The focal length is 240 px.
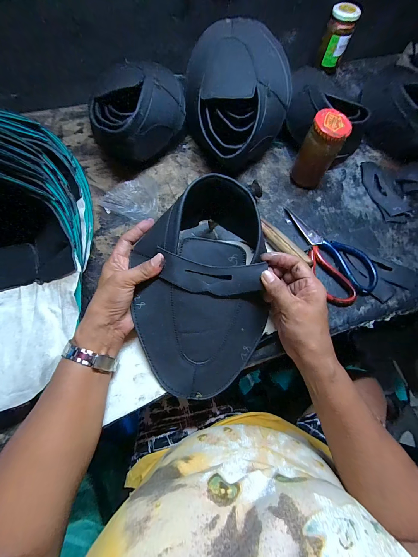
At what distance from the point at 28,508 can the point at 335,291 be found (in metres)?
0.434

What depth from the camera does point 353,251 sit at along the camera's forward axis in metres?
0.406

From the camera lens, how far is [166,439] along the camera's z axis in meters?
0.360

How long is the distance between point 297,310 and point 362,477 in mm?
182

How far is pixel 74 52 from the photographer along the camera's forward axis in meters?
0.491

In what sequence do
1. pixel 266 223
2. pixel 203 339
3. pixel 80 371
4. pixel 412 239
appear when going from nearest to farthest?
pixel 80 371, pixel 203 339, pixel 266 223, pixel 412 239

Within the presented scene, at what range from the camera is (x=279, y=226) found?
430 millimetres

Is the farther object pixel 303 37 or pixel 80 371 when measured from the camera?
pixel 303 37

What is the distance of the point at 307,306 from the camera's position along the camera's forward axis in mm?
263

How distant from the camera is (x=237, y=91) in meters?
0.411

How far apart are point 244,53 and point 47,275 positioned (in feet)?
1.579

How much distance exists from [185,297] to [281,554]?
0.734ft

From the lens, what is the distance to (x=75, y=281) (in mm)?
294

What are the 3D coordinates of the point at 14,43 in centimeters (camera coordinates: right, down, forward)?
(-36.9, -44.6, 46.3)

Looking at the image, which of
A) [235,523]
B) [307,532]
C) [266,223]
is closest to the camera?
[307,532]

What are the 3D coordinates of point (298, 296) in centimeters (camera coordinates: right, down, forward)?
(10.4, 2.1, 28.6)

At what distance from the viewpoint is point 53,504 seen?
0.218m

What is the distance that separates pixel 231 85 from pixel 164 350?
439 millimetres

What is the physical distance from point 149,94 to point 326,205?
35.5 cm

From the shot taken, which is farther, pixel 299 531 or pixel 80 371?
pixel 80 371

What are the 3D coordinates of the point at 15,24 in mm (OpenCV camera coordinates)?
(-353, -465, 447)

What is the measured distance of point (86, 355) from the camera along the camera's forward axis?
26.8 centimetres

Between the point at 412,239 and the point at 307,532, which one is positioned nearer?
the point at 307,532
